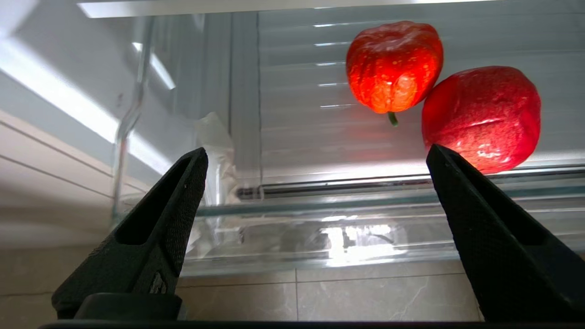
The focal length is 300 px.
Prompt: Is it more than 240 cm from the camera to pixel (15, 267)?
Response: no

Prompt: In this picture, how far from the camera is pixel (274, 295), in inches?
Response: approximately 39.9 in

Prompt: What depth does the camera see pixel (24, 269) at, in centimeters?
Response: approximately 104.6 cm

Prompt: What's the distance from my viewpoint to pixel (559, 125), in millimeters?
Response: approximately 269 mm

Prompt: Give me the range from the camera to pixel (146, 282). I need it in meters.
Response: approximately 0.070 m

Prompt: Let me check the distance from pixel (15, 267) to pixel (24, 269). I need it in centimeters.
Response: approximately 3.5 cm

